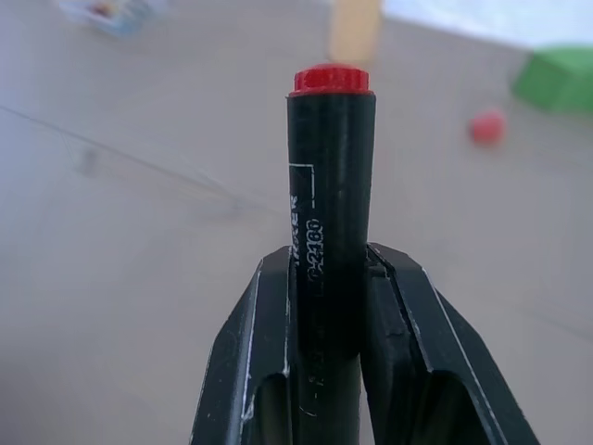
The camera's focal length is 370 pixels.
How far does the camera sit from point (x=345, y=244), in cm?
around 7.5 centimetres
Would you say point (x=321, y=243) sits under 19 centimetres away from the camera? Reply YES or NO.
YES
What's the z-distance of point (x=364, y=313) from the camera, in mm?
around 79 millimetres
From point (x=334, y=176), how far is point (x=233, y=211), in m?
around 0.242 metres
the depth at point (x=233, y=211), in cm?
around 30.8 centimetres
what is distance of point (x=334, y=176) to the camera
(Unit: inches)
around 2.8 inches
